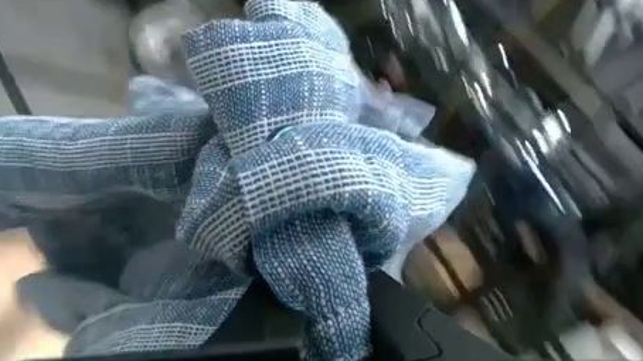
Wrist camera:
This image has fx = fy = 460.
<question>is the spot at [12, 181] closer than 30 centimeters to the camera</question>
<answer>yes</answer>
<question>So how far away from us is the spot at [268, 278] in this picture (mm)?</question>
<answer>77</answer>
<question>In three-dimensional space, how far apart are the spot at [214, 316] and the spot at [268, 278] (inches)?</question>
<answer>0.9</answer>
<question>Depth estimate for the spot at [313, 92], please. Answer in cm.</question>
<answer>9.7</answer>
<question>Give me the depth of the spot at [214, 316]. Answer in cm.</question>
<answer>9.2</answer>
